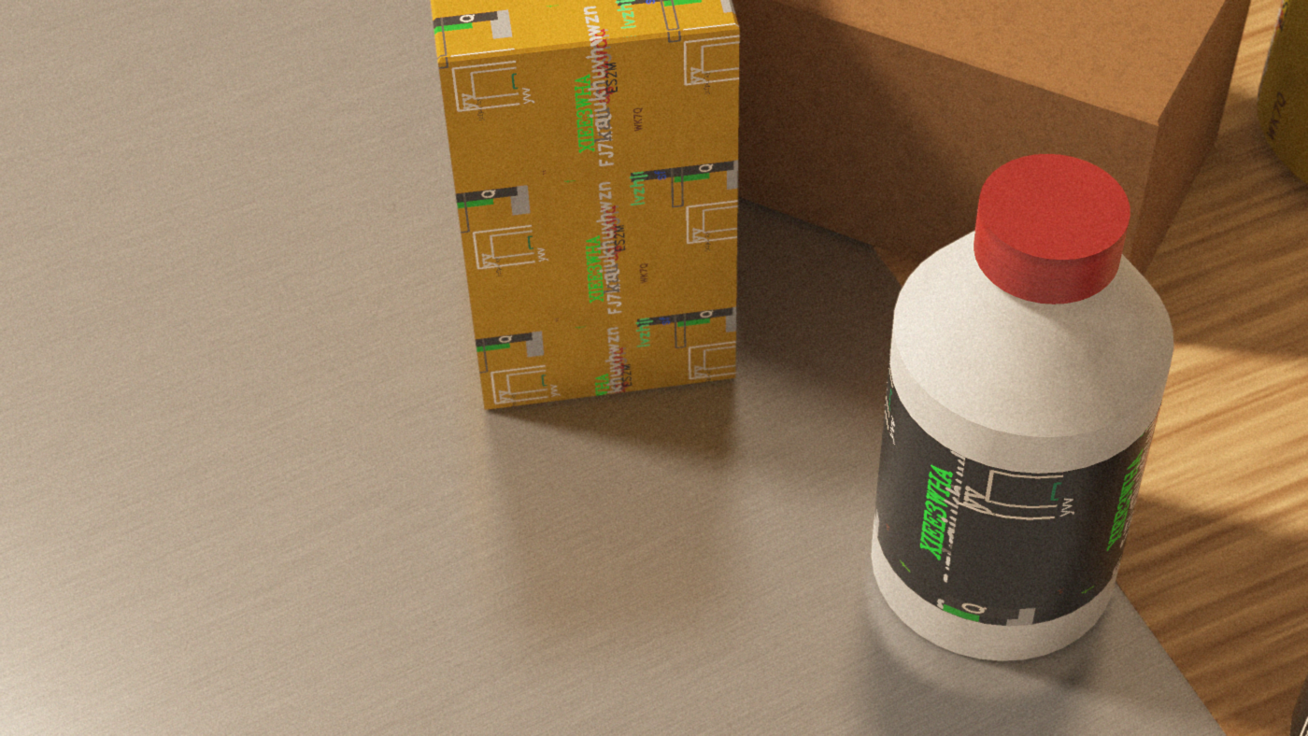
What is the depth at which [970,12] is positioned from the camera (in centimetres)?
52.5

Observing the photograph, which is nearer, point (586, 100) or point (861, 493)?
point (586, 100)

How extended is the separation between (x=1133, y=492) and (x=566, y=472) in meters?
0.15

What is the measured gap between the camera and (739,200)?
592mm

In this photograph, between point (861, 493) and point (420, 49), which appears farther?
point (420, 49)

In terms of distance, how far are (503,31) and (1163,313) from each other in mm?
156

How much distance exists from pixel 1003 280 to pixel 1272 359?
16.2cm

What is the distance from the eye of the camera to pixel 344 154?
0.61m

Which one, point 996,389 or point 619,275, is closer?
point 996,389

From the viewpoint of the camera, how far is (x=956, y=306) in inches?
16.89

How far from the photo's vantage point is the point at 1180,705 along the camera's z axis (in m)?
0.48

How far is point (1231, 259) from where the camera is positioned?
1.877ft

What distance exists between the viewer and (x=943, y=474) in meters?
0.45

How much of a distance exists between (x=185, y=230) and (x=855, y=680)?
0.24 meters

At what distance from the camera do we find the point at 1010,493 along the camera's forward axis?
0.44 metres

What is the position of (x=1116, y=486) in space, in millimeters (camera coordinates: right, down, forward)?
(100, 26, 448)

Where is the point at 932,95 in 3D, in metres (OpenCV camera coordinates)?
(0.071, -0.069, 0.527)
